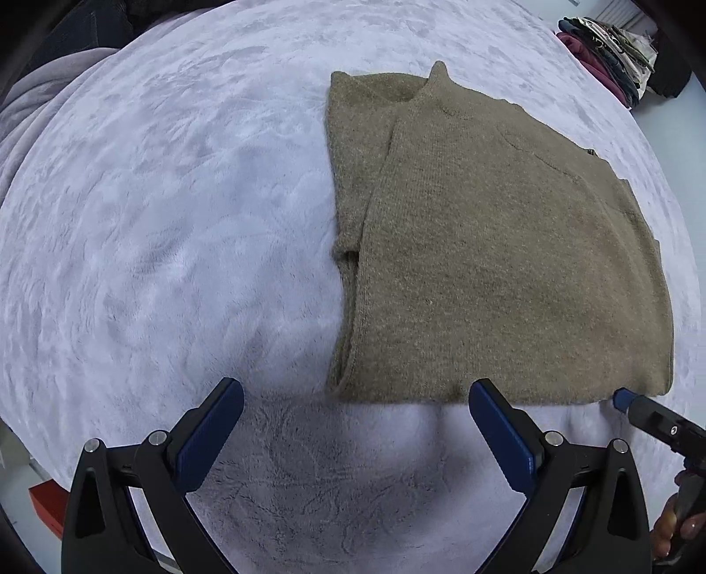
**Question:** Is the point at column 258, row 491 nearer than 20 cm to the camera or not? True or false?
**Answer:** True.

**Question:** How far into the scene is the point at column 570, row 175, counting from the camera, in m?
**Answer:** 0.188 m.

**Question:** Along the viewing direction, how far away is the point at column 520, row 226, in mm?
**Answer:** 160 mm.

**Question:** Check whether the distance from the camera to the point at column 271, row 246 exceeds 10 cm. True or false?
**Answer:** True.

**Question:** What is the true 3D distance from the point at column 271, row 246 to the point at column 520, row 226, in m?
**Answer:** The distance is about 0.165 m.

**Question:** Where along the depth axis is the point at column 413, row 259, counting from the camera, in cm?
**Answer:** 14.3 cm from the camera.

